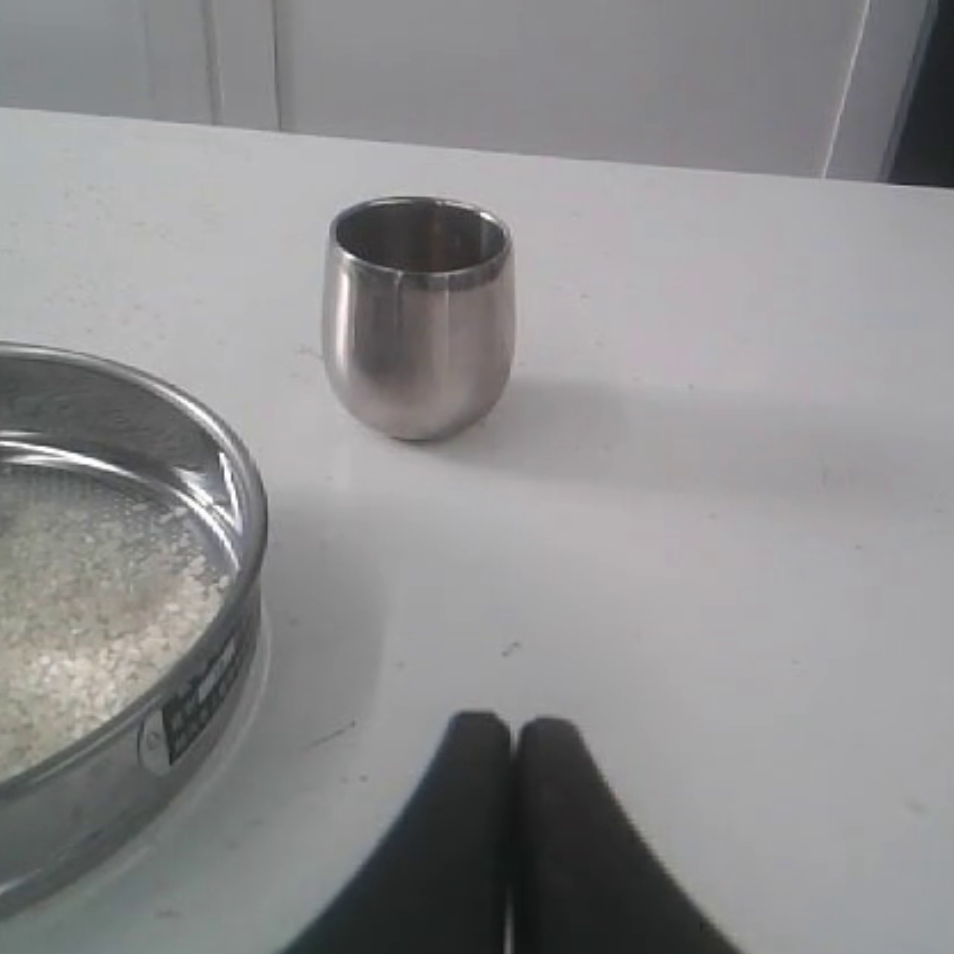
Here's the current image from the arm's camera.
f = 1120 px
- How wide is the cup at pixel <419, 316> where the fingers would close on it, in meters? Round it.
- 0.07 meters
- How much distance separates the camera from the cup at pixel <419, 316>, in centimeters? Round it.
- 40 centimeters
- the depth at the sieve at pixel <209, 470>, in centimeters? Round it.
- 37 centimeters
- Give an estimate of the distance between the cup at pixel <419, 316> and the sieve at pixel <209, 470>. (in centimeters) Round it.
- 9 centimeters
